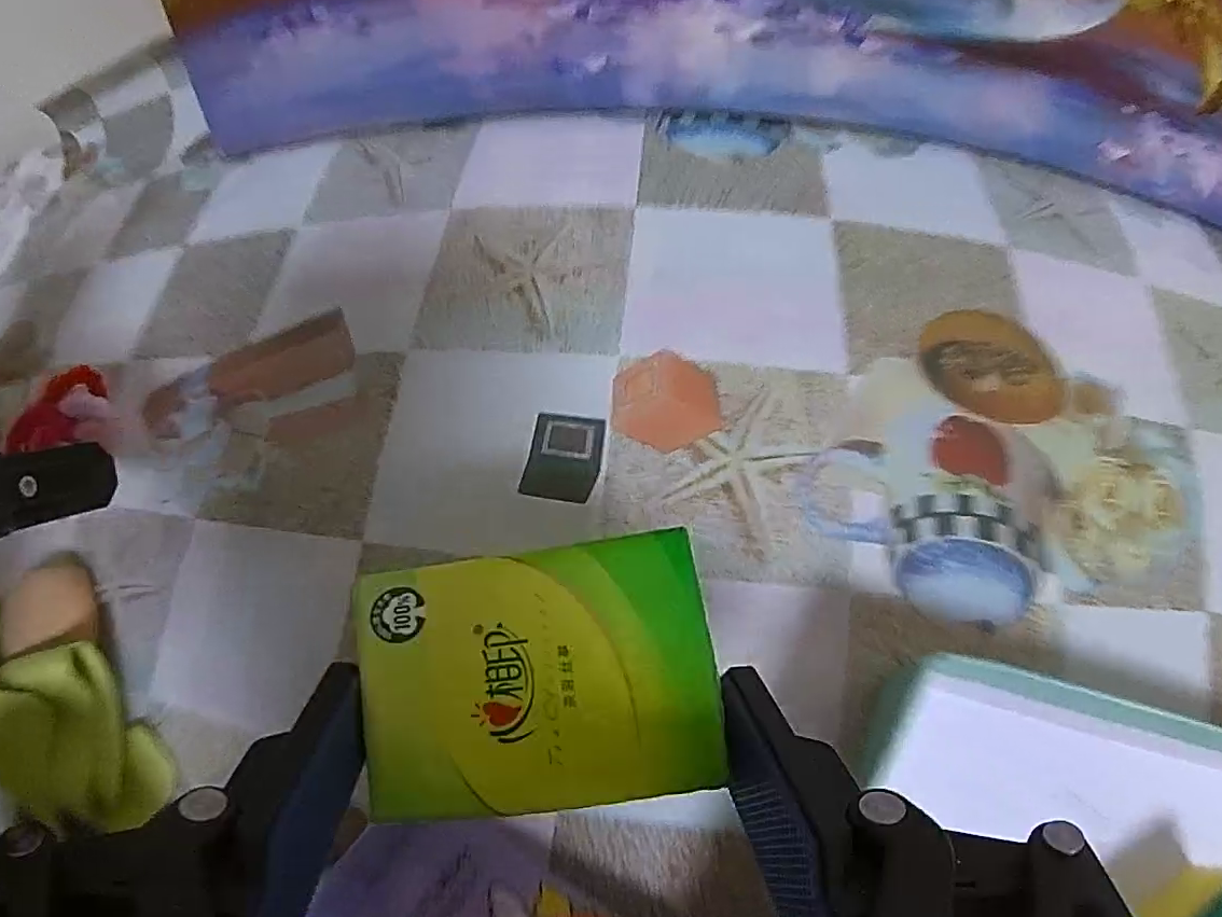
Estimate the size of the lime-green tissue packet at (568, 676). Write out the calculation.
Real size ~ 5.9 cm
Edge pixels: (363, 707), (713, 655)
Size in the image = sqrt((713 - 363)**2 + (707 - 655)**2) = 354 px
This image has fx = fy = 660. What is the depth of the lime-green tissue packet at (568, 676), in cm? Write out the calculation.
Depth = focal length * real size / size in the image = 660 * 5.9 / 354 = 11.0 cm
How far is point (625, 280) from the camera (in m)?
0.196
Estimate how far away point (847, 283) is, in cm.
18.1
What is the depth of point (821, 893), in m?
0.062
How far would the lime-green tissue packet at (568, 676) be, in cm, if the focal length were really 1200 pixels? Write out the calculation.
Depth = focal length * real size / size in the image = 1200 * 5.9 / 354 = 20.0 cm
